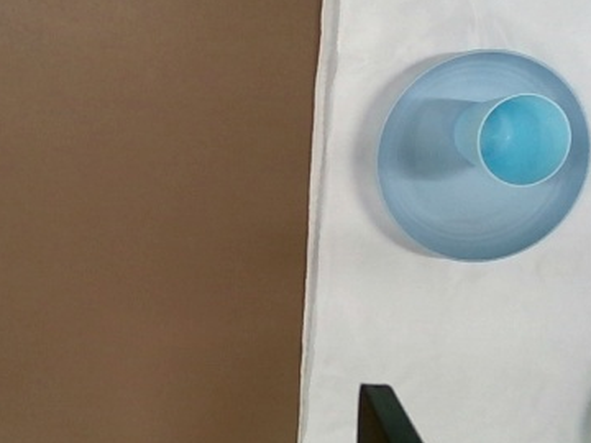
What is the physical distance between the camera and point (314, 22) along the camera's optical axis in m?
0.582

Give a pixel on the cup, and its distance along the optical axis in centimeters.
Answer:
[522,140], 58.2 centimeters

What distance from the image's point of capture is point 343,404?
670 mm

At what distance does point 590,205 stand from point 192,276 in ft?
1.282

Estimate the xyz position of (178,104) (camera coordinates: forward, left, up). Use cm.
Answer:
(58.5, 11.0, 11.0)

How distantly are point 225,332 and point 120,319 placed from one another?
106 millimetres

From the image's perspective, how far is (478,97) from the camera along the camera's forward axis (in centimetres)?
61.0

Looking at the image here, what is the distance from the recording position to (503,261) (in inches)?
25.86

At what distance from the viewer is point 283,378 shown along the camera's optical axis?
66.1cm

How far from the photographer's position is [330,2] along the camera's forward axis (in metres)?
0.579

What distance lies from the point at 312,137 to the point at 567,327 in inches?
12.69

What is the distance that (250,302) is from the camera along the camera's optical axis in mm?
638

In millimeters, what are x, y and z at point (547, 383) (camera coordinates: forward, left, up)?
(694, -252, -163)

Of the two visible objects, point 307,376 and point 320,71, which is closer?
point 320,71

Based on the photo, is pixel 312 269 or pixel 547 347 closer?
pixel 312 269

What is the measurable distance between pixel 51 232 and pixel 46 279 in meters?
0.049

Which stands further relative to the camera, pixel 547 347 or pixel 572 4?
pixel 547 347

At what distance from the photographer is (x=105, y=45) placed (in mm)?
564
